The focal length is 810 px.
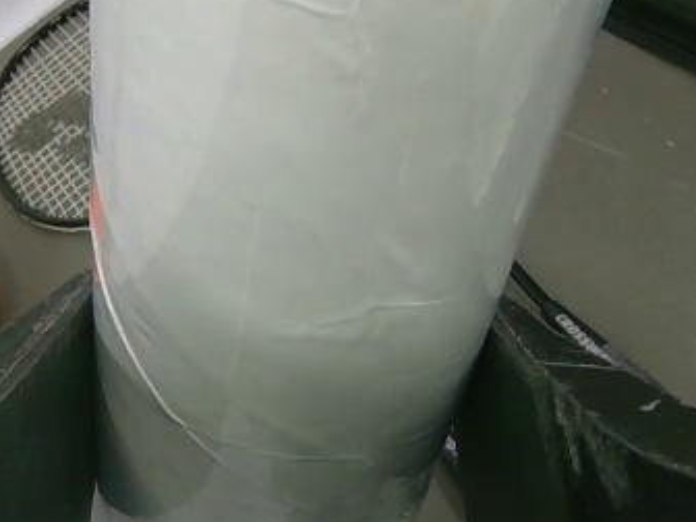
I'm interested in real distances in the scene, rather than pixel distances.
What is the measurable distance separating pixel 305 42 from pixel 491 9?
17 mm

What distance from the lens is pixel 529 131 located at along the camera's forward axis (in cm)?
8.5

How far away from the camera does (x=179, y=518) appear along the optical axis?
0.114 metres

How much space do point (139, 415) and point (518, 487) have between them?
0.162 ft

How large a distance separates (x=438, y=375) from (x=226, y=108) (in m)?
0.046

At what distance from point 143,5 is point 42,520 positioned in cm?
6.7

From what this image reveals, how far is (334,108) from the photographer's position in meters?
0.075

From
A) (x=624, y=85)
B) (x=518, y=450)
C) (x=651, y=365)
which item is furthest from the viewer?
(x=624, y=85)

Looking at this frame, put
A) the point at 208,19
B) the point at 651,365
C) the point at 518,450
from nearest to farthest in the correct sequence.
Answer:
the point at 208,19 → the point at 518,450 → the point at 651,365

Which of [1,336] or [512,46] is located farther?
[1,336]

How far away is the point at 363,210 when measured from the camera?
8.1 centimetres

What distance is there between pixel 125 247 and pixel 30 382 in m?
0.020

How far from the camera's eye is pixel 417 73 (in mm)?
73

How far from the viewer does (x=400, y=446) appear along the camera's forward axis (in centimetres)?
10.9

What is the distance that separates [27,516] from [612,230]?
34.0 centimetres

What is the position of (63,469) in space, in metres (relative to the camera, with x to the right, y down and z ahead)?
(-0.039, 0.029, 0.111)

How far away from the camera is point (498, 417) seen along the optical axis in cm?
11.4

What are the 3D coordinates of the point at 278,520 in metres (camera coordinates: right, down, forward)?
(-0.009, 0.034, 0.111)

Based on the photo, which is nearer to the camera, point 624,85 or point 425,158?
point 425,158

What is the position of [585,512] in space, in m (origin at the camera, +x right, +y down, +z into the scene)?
(0.023, 0.024, 0.083)

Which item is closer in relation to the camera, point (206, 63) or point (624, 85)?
point (206, 63)

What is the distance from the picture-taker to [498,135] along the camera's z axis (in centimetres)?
8.2

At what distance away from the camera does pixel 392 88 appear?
0.242ft
